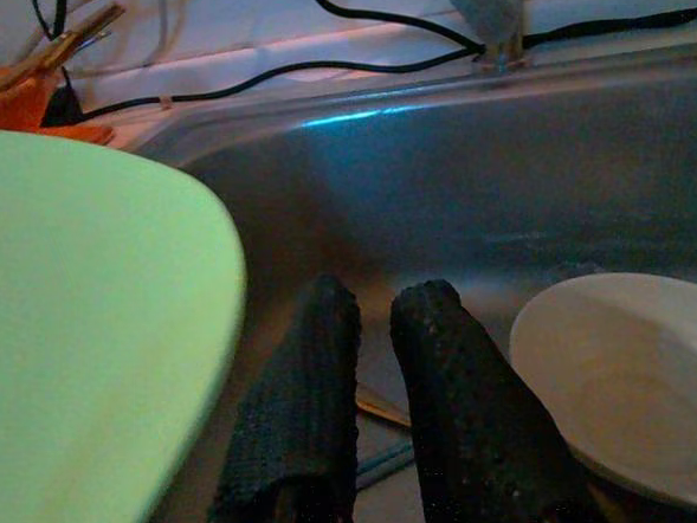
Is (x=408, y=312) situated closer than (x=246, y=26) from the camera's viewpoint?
Yes

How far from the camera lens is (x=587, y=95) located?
1.019 feet

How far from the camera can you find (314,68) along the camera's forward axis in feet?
1.36

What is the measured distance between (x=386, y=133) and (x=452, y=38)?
101mm

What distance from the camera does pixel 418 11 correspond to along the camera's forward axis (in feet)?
1.25

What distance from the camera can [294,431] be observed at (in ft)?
0.20

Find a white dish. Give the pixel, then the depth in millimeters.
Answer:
(620,375), 321 millimeters

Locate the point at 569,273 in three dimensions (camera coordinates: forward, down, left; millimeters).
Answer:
(382, 10, -177)

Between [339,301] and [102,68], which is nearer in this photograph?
[339,301]

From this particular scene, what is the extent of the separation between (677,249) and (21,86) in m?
0.46

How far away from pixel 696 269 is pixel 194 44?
453 mm

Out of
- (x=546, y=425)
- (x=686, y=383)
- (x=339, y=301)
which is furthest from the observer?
(x=686, y=383)

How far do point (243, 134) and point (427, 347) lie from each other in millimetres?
306

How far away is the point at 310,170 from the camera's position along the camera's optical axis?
0.36 metres

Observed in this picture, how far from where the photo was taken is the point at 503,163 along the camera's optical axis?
0.34 m

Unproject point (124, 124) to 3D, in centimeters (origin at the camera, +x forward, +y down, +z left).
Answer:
(41.9, -12.1, 19.9)

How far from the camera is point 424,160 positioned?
35.3 centimetres

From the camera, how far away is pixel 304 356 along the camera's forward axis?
7.0cm
